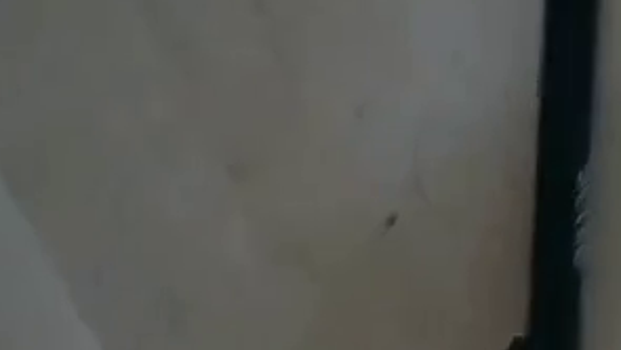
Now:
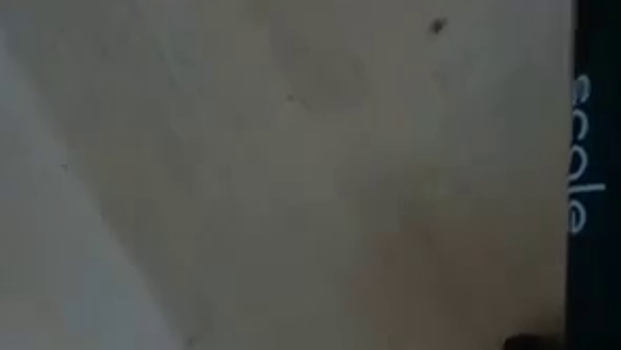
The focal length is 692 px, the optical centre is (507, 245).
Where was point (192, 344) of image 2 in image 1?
out of view
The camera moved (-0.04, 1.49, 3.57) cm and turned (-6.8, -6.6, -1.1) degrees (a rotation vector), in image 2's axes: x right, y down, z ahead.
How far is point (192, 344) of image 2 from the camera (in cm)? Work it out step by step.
Match in image 1: out of view, so can't triangulate
Depth by eye ≈ 11.2 cm
